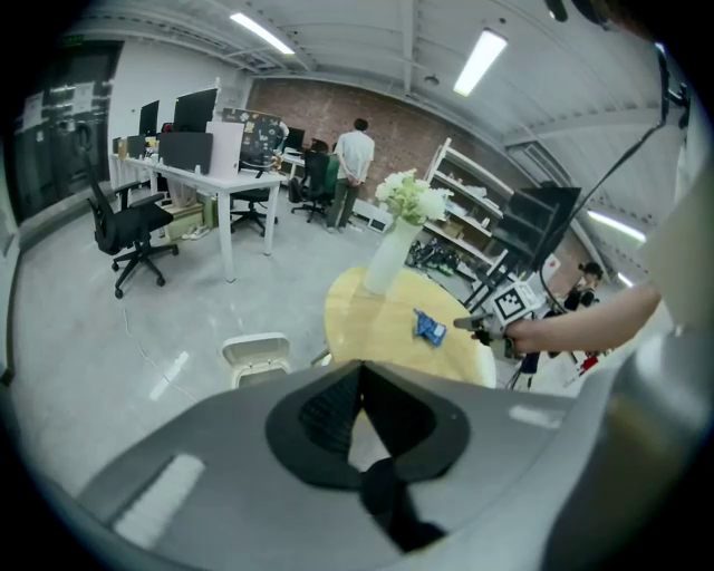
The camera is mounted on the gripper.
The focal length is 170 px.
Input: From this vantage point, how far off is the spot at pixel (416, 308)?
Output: Approx. 52.7 cm.
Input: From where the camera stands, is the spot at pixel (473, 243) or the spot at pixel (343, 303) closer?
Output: The spot at pixel (343, 303).
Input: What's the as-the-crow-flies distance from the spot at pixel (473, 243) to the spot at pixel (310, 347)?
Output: Approx. 351.5 cm.
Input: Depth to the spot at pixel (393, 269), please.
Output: Approx. 46.2 cm.
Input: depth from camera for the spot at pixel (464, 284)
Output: Approx. 279.7 cm.
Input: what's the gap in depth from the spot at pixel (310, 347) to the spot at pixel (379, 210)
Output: Approx. 235.1 cm.
